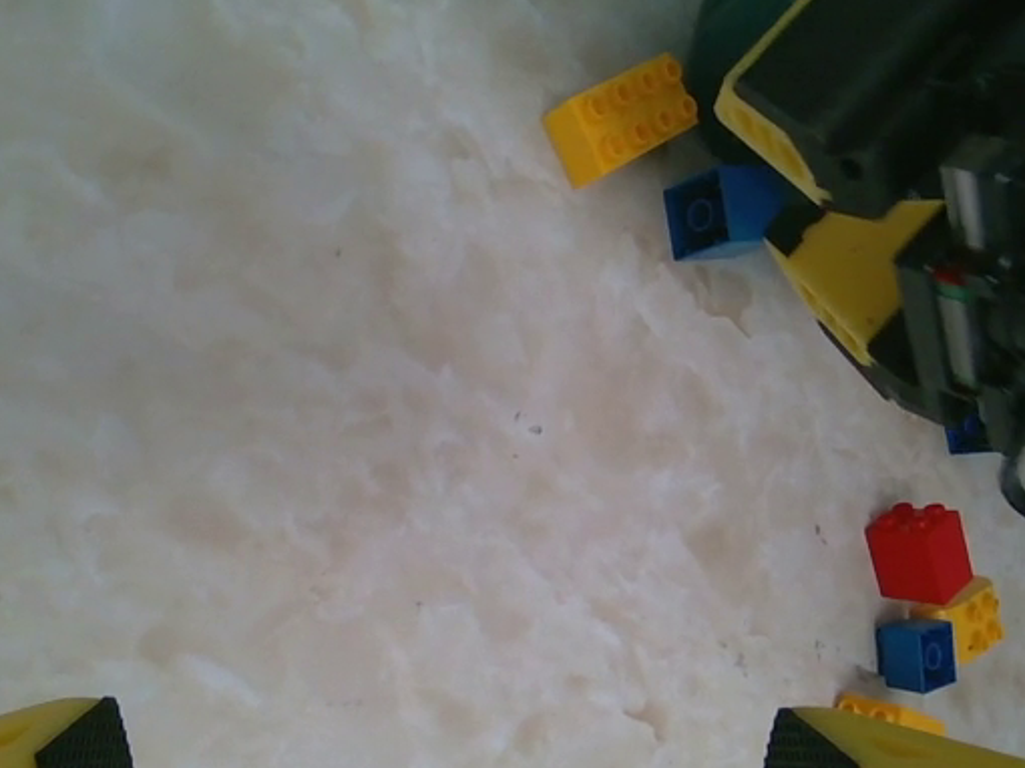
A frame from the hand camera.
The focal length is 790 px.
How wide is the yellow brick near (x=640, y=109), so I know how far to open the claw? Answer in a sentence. The width across the yellow brick near (x=640, y=109) works out to 30 mm.
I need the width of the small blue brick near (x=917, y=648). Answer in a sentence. The small blue brick near (x=917, y=648) measures 39 mm across.
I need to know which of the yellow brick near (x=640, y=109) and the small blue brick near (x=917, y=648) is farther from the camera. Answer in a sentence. Given the yellow brick near (x=640, y=109) and the small blue brick near (x=917, y=648), the farther one from the lens is the small blue brick.
